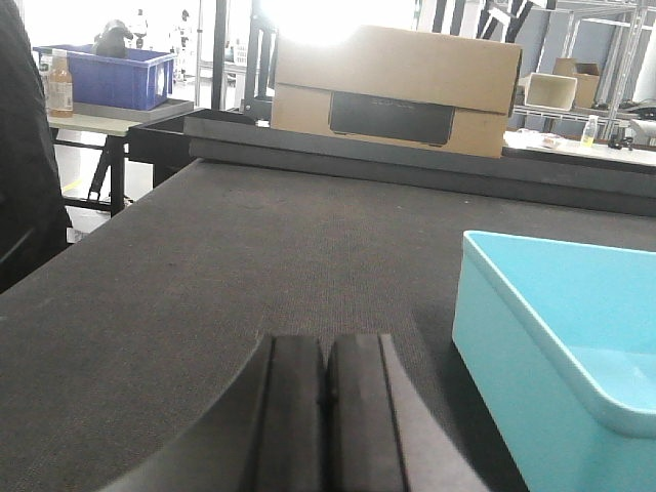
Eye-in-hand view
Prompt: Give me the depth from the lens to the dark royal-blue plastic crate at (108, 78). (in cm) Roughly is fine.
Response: The dark royal-blue plastic crate at (108, 78) sits about 146 centimeters away.

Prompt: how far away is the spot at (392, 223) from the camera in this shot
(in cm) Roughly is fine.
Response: That's 75 centimeters.

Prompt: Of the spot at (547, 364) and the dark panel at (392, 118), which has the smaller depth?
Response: The spot at (547, 364) sits closer.

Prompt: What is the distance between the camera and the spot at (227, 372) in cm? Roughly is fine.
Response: Looks like 37 centimeters.

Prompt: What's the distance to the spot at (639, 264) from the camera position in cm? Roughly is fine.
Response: Looks like 45 centimeters.

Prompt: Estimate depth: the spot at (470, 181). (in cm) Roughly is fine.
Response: Close to 98 centimeters.

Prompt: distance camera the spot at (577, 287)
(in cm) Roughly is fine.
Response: I'd estimate 45 centimeters.

